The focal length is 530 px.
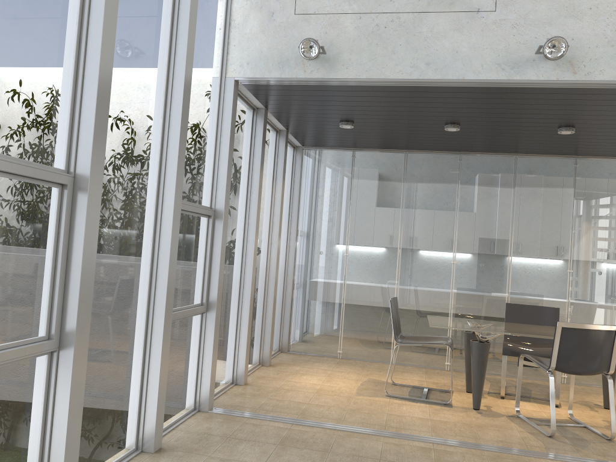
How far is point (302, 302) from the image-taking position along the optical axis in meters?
6.95

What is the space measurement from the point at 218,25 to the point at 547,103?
2.77 m

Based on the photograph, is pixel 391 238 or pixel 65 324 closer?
pixel 65 324

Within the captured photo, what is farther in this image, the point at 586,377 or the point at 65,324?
the point at 586,377

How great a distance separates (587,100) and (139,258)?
11.9ft

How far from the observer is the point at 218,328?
435cm

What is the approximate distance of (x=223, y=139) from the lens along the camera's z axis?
14.2 feet

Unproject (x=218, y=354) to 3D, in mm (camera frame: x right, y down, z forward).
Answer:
(-791, 1090, 4726)

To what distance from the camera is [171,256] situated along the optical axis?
341 cm

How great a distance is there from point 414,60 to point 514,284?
3.52 metres

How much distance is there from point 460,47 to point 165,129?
7.42 ft

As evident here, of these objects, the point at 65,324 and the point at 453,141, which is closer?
the point at 65,324

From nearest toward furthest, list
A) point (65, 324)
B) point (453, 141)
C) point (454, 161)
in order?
point (65, 324), point (453, 141), point (454, 161)

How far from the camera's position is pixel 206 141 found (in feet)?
13.6

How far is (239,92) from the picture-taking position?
4719 mm

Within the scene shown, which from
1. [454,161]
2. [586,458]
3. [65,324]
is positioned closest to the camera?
[65,324]

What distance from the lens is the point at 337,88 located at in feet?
14.5

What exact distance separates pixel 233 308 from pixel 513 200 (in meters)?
3.72

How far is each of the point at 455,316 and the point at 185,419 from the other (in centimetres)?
374

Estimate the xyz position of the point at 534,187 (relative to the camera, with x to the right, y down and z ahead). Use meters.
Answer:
(2.75, -0.53, 6.47)

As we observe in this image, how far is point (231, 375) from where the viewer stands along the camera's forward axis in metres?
5.13

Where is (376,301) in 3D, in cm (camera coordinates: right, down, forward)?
(87, 89, 676)

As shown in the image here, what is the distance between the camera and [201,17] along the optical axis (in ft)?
12.8
